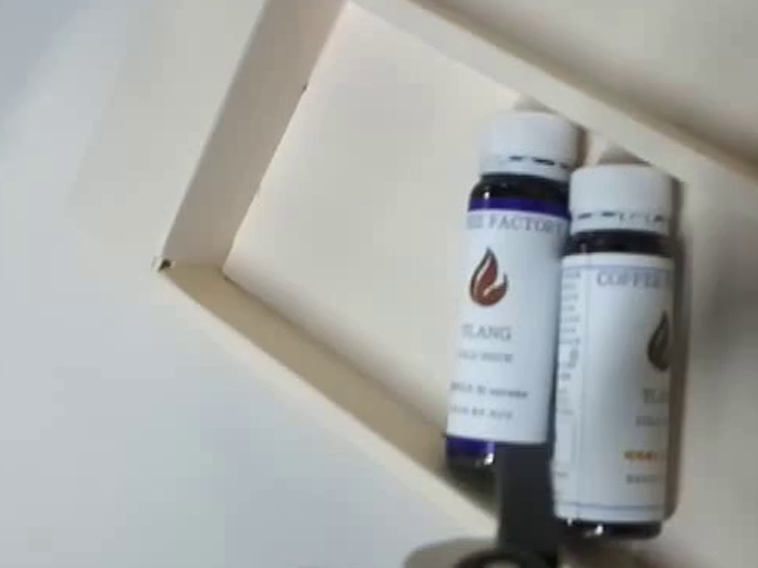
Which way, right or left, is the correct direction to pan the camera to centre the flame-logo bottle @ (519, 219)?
right
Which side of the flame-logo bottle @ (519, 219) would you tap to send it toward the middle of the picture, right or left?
right
